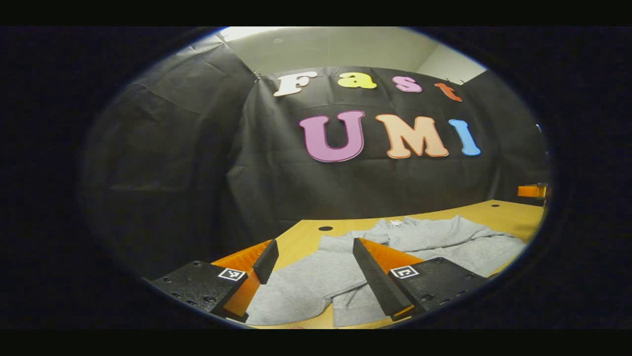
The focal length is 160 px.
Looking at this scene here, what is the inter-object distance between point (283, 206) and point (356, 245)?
24.32 inches

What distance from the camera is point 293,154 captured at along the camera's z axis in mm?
708

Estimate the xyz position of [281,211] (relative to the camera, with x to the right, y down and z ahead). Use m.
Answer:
(-0.163, 0.159, 0.715)

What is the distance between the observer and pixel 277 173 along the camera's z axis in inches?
28.25

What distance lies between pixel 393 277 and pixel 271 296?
0.240 m

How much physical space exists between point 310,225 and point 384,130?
0.575 m

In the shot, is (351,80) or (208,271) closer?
(208,271)

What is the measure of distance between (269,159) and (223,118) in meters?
0.357

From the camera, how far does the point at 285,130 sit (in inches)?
28.36

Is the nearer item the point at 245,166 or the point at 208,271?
the point at 208,271

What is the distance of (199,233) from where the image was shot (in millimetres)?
473

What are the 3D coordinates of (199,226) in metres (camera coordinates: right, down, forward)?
(-0.466, 0.203, 0.485)

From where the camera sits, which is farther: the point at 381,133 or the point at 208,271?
the point at 381,133

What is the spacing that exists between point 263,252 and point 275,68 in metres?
1.290

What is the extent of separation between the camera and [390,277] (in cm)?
6.6

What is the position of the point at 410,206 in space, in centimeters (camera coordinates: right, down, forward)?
(43.0, 13.1, 61.8)

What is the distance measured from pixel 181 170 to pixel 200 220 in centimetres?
23.6

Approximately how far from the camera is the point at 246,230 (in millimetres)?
727

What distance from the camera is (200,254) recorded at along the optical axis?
1.467 feet

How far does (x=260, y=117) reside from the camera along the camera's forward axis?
74.5 cm

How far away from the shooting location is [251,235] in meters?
0.724
